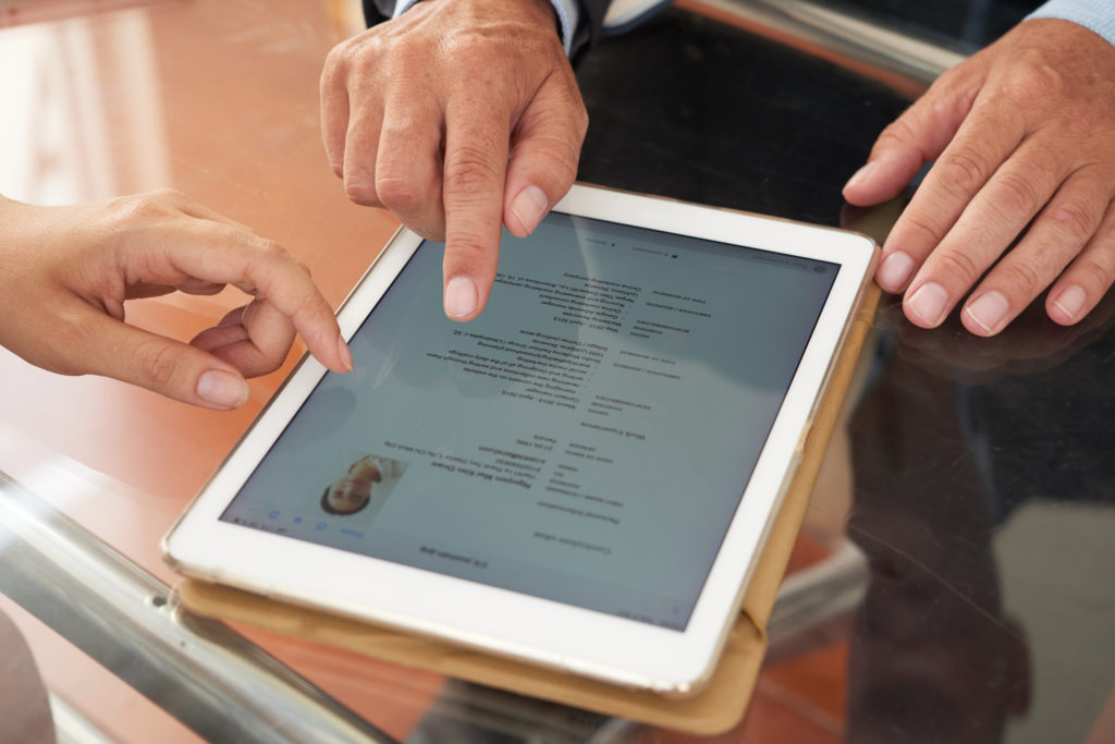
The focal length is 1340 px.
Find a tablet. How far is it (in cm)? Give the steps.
Position in the image: (548, 442)
Edge pixels: (180, 570), (854, 308)
Size in the image = sqrt((854 - 180)**2 + (570 - 308)**2) = 723 px
Real size ~ 26.1 cm
Distance = focal length * real size / size in the image = 1340 * 26.1 / 723 = 48.4 cm
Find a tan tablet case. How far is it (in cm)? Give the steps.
Position in the image: (568, 685)
Edge pixels: (190, 607), (786, 562)
Size in the image = sqrt((786 - 190)**2 + (607 - 562)**2) = 598 px
Real size ~ 19.8 cm
Distance = focal length * real size / size in the image = 1340 * 19.8 / 598 = 44.4 cm
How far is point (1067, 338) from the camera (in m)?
0.56
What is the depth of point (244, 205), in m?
0.65
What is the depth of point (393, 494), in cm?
46.9
